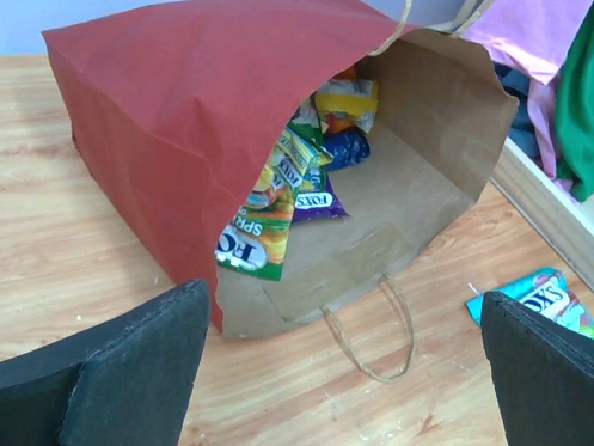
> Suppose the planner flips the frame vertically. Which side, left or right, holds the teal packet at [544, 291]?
Right
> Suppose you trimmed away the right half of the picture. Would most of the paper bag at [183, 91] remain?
Yes
